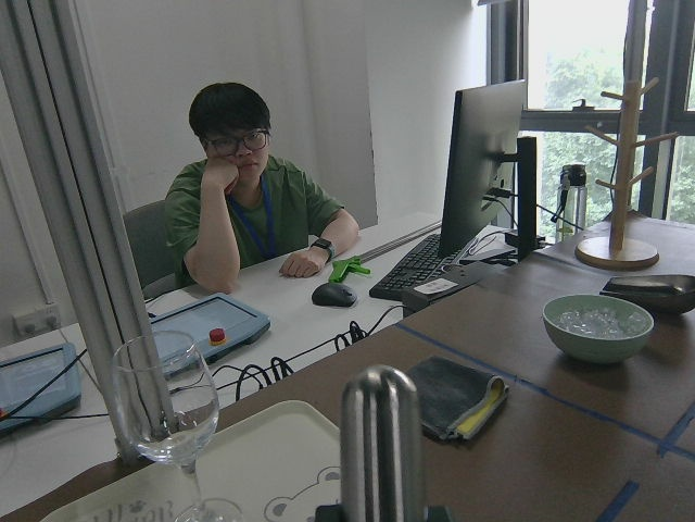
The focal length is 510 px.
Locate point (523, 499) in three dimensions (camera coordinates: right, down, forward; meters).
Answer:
(0.179, 0.240, 0.514)

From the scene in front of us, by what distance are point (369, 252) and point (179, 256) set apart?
0.541 m

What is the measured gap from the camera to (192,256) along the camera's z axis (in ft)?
4.101

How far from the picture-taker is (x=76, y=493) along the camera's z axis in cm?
53.6

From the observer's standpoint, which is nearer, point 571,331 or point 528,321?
point 571,331

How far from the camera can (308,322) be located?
3.777ft

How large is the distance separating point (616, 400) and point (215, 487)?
521mm

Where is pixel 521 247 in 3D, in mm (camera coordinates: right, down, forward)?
(438, -42, 1274)

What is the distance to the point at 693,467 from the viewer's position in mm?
548

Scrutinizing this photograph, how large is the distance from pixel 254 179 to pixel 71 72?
928 mm

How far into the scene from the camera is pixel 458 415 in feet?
2.070

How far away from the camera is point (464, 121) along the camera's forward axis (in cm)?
105.8

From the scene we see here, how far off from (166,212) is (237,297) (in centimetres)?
29.4

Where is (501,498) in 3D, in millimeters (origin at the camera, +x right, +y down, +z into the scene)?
(157, 240, 516)

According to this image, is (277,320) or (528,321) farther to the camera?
(277,320)

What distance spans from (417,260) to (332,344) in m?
0.450

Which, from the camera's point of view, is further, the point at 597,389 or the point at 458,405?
the point at 597,389

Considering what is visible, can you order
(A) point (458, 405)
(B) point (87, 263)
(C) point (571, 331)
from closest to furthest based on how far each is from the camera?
(B) point (87, 263)
(A) point (458, 405)
(C) point (571, 331)

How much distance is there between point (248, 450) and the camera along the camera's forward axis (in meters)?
0.601

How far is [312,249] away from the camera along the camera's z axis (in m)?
1.452

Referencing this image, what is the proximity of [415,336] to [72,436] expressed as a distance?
584 mm

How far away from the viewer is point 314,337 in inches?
42.39

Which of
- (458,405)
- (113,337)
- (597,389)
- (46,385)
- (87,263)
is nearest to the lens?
(87,263)
